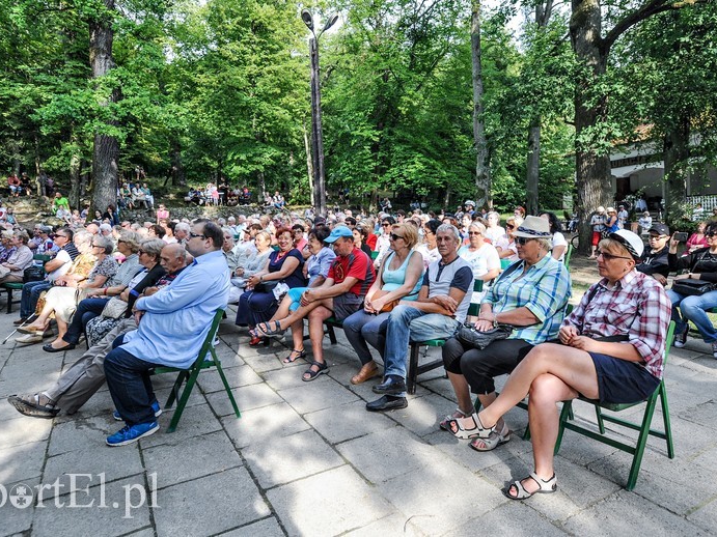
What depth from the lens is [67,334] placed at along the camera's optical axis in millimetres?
5323

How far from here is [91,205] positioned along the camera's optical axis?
15.4 m

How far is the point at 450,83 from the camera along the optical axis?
70.8 feet

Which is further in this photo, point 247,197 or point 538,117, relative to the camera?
point 247,197

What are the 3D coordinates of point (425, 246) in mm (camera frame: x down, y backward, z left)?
(-360, -7260, -1089)

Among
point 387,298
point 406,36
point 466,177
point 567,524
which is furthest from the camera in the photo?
point 466,177

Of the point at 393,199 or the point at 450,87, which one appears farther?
the point at 393,199

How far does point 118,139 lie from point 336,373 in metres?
13.2

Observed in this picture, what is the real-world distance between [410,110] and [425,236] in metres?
16.9

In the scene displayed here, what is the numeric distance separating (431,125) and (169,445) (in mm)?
22238

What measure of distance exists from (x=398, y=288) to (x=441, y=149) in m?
20.7

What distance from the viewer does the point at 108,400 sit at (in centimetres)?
391

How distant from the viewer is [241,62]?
23.3m

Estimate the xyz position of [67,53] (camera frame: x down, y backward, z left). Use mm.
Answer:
(-8152, -17484, 10981)

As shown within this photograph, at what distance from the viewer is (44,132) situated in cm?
1313

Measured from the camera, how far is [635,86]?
9.52 metres

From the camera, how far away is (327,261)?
5122mm

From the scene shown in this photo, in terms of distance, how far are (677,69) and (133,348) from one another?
11.4 metres

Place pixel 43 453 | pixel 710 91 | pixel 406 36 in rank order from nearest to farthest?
pixel 43 453 < pixel 710 91 < pixel 406 36

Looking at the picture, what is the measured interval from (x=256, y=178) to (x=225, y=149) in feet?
22.0

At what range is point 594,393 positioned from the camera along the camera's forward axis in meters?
2.40

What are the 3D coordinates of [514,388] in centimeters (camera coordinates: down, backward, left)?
(67, -250, -87)

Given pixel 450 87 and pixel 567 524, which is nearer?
pixel 567 524
